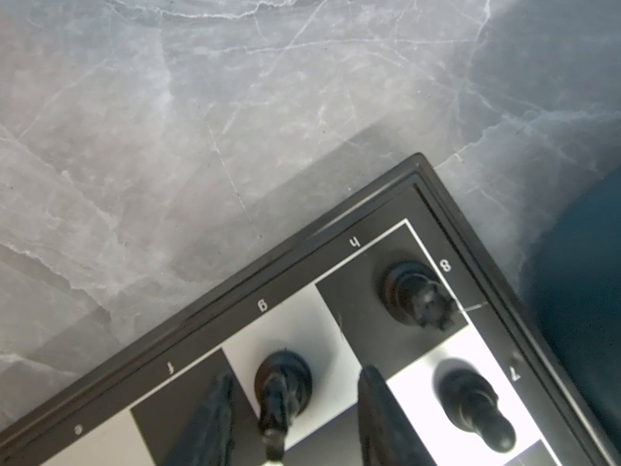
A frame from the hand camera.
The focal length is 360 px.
Homework: in the wrist camera image, how far above or below the gripper axis is the pawn? Give it in inches. Tell me briefly.
Target offset 0.2 inches down.
how far do the fingers have to go forward to get to the black knight
Give it in inches. Tell me briefly.
Looks like 0.3 inches.
Sideways move to line up with the pawn, please. Give it in inches. Tell me briefly.
It's 1.9 inches to the right.
vertical distance from gripper axis to the rook (gripper frame)? Give it in inches. Tell me briefly.
It's 1.1 inches up.
Which way is the rook from the gripper, left or right? Tell me briefly.
Right, I think.
